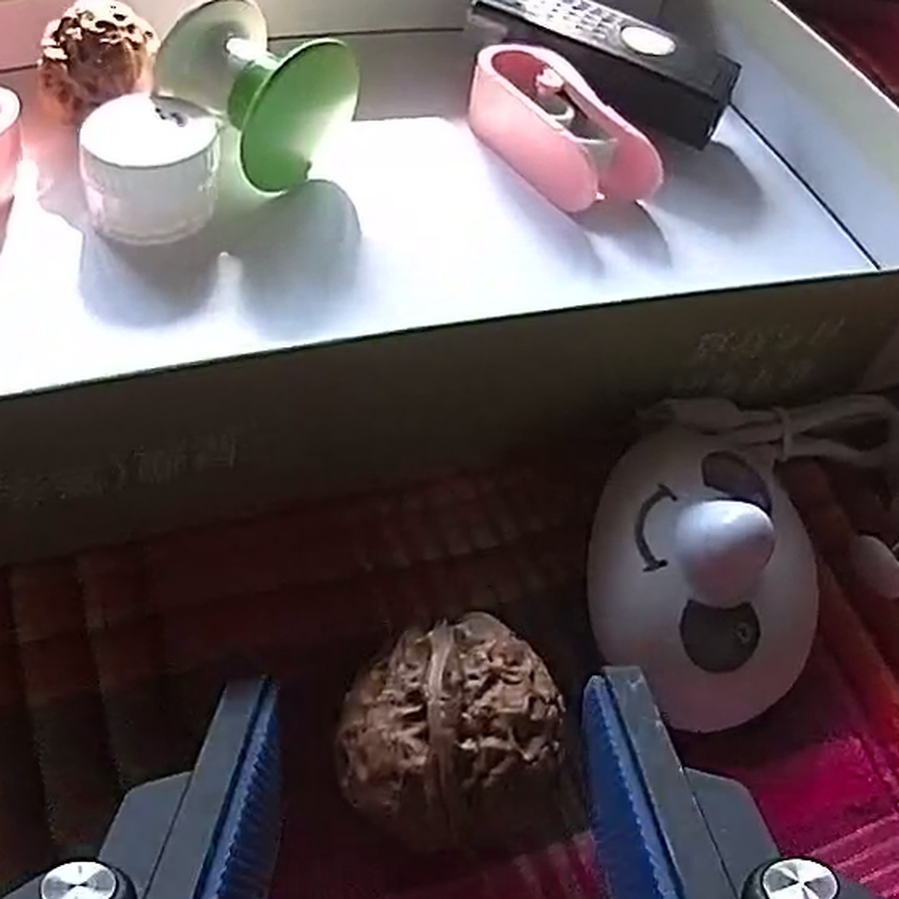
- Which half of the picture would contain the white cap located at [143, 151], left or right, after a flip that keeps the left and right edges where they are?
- left
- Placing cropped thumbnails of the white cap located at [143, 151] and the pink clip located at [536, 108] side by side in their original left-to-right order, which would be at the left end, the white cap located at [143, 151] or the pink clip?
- the white cap
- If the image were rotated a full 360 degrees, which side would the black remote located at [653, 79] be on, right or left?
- right
